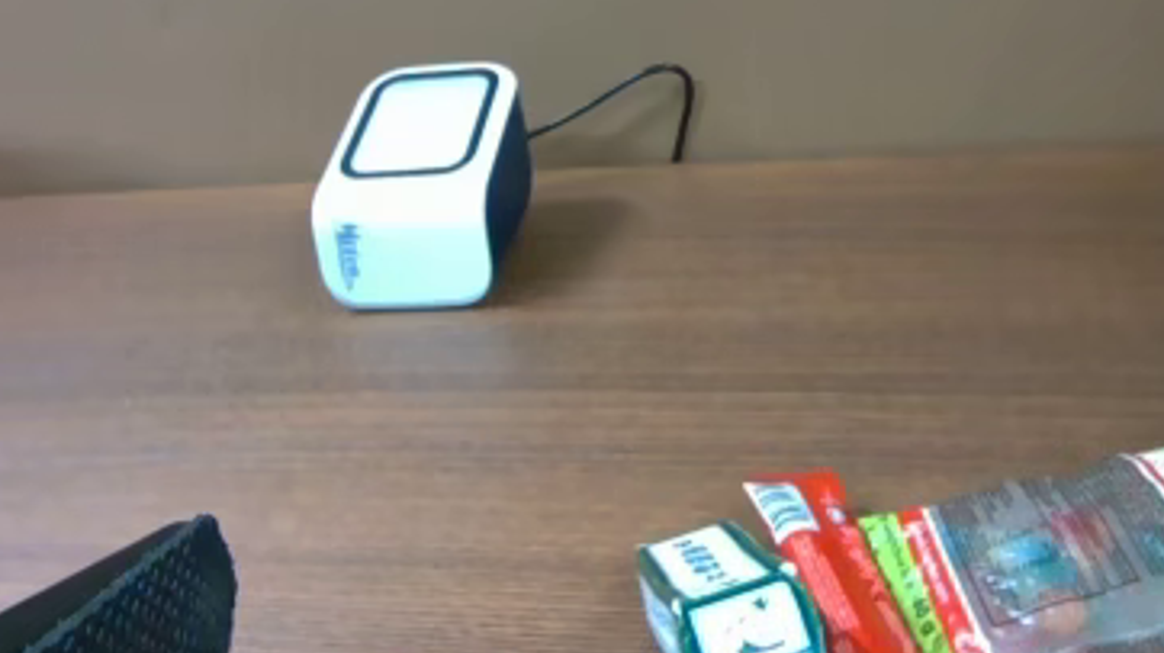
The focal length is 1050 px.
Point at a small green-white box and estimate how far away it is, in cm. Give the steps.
Position in the image: (731, 612)
Edge pixels: (658, 637), (801, 586)
Apparent size = √((801 − 658)² + (637 − 586)²) = 152 px
Real size ≈ 4.2 cm
Distance from the camera = focal length × real size / apparent size = 1050 × 4.2 / 152 = 29.0 cm
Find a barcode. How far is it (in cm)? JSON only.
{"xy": [782, 506], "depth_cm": 33.0}
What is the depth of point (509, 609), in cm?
33.8
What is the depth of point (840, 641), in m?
0.277
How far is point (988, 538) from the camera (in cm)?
30.6
